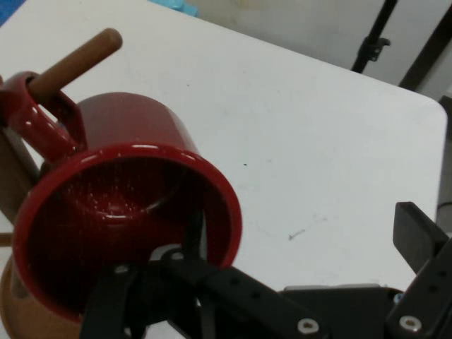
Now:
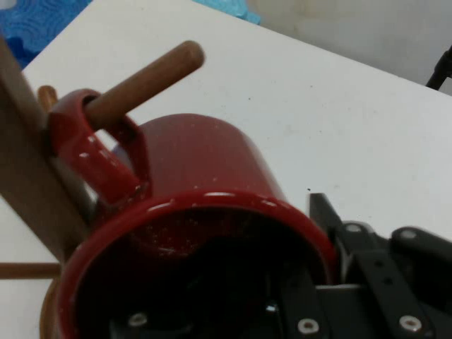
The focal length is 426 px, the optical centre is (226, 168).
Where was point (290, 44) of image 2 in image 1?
[223, 34]
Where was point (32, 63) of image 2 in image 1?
out of view
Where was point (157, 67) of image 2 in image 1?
[84, 50]
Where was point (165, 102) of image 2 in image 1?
[107, 90]
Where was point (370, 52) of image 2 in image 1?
[304, 41]
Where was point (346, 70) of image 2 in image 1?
[274, 57]
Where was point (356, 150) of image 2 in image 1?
[284, 128]
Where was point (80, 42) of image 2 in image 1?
[19, 36]
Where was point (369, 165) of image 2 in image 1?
[296, 141]
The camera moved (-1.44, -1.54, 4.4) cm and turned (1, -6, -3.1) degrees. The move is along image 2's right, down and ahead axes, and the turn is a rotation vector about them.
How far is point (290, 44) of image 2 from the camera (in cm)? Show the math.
In image 1: (223, 34)
Lens distortion: small
Corrected for the turn = (223, 34) rotated by (-1, 6, 3.1) degrees = (275, 43)
Shift in x = 275 - 290 = -15 px
Pixels from centre = 275 - 226 = 49 px
Depth = (focal length * move right - pixels from centre * move ahead) / shift = (426 * (-1.44) - 49 * 4.4) / (-15) = (-613.44 - 215.6) / (-15) = -829.04 / (-15) = 55.3 cm
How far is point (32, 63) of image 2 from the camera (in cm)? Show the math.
In image 1: out of view, so can't triangulate
Estimated depth ≈ 51.6 cm
